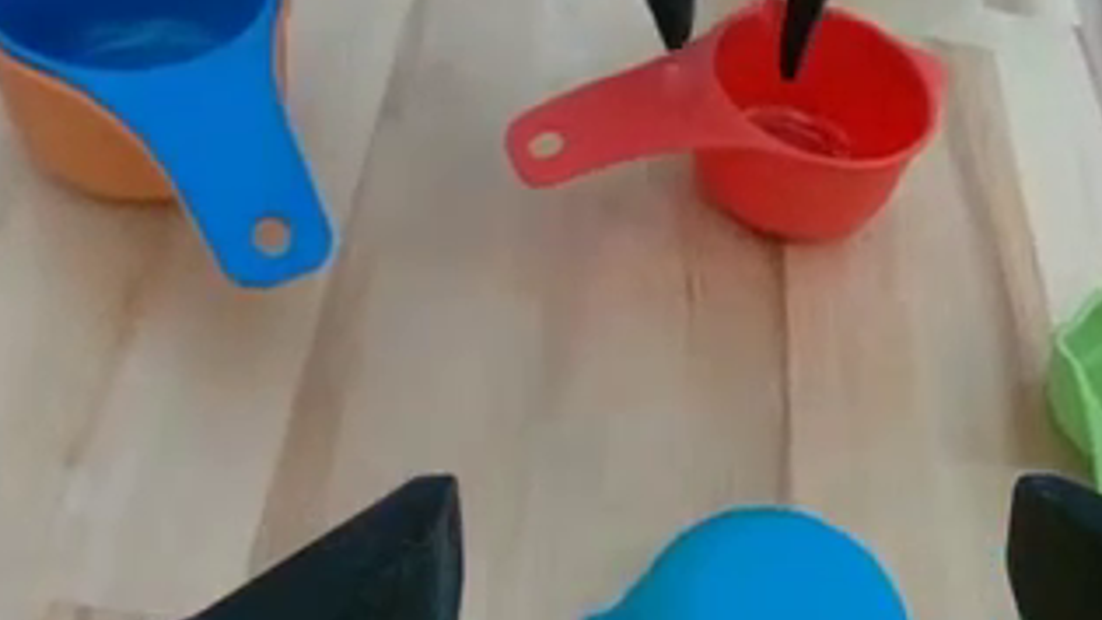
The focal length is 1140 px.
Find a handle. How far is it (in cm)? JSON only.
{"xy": [201, 106], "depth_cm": 28.8}
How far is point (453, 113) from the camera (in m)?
0.387
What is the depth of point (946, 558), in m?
0.320
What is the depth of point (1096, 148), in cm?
44.6
